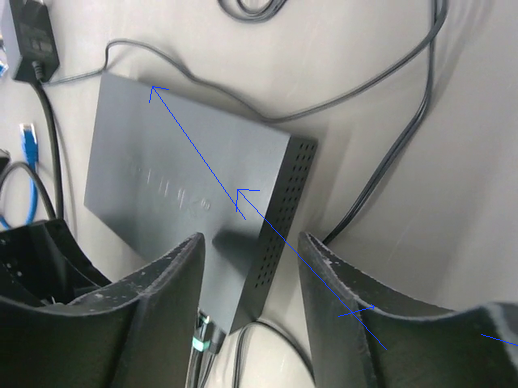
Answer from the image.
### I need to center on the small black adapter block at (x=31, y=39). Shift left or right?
Left

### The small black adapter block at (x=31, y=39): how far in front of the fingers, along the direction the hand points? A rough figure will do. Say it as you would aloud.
Twenty-three centimetres

